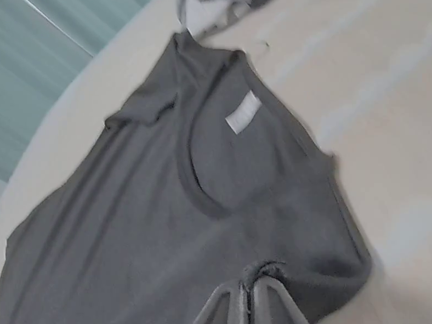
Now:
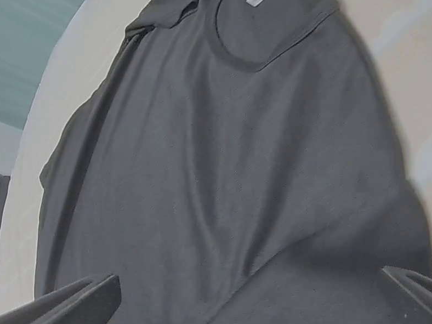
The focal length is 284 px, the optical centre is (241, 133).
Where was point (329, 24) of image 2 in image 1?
[316, 192]
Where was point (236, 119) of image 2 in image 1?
[194, 288]
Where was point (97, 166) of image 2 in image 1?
[53, 276]
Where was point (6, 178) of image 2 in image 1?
out of view
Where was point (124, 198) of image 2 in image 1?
out of view
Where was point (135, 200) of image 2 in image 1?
out of view
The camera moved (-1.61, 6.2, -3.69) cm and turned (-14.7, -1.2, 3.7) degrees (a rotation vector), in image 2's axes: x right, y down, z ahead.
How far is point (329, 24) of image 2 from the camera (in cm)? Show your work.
Match in image 1: (316, 192)
Lens distortion: too large to triangulate
Depth by eye: about 18.1 cm
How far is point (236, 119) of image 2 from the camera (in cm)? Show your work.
Match in image 1: (194, 288)
Lens distortion: too large to triangulate
Depth by eye: about 21.3 cm
